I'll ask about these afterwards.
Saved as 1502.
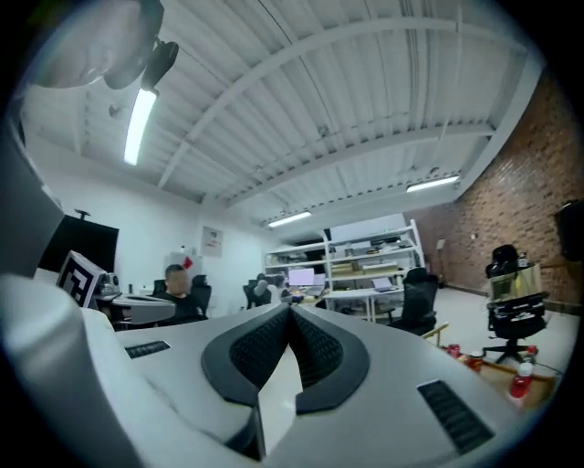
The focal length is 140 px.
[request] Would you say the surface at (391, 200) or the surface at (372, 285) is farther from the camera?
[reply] the surface at (391, 200)
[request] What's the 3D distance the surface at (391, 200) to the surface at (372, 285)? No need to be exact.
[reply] around 3.0m
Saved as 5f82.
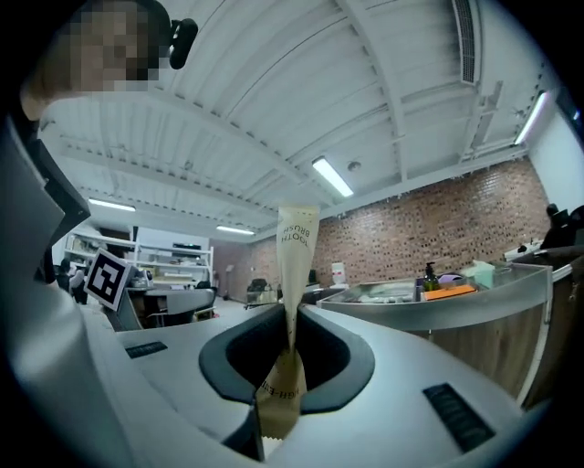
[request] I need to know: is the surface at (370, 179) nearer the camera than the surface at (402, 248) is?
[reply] no
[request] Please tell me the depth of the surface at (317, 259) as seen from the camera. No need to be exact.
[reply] around 4.5m
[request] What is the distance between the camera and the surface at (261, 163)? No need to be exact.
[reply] around 2.7m
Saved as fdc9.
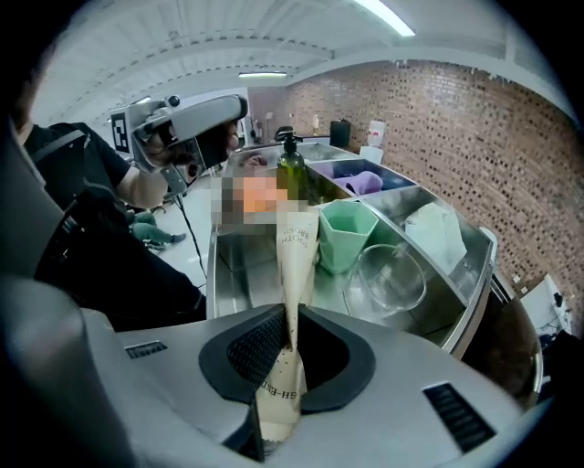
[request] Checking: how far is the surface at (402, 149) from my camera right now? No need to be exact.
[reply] around 2.2m
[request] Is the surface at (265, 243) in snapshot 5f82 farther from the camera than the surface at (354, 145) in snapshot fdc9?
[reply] yes
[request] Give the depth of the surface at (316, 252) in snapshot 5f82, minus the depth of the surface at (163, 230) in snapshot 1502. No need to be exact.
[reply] 2.0m
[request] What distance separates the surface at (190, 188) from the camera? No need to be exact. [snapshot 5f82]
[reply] around 2.9m
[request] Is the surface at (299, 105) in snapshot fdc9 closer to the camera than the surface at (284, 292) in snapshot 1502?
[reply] no
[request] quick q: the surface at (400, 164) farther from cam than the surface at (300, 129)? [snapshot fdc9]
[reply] no
